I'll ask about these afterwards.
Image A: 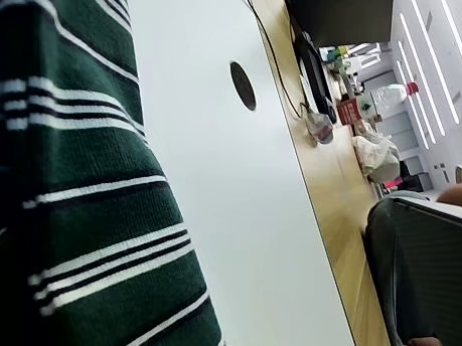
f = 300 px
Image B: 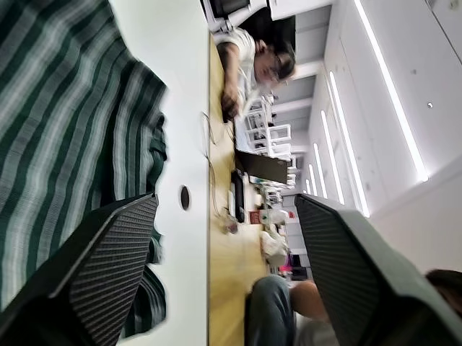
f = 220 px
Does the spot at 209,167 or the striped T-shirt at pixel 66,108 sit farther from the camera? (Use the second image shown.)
The spot at 209,167 is deeper.
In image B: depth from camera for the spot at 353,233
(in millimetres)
The depth is 62 mm.
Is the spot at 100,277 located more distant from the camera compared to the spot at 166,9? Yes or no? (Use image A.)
no
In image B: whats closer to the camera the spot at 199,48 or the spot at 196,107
The spot at 196,107 is in front.
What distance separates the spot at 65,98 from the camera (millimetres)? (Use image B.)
Close to 192 mm.
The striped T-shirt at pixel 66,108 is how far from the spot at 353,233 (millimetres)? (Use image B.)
My estimate is 236 mm.
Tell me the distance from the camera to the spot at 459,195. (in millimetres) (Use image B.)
The depth is 2047 mm.
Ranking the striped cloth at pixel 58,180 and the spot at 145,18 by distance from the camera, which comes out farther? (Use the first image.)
I'd go with the spot at 145,18.
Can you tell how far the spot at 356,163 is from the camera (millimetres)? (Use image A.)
About 1175 mm from the camera.
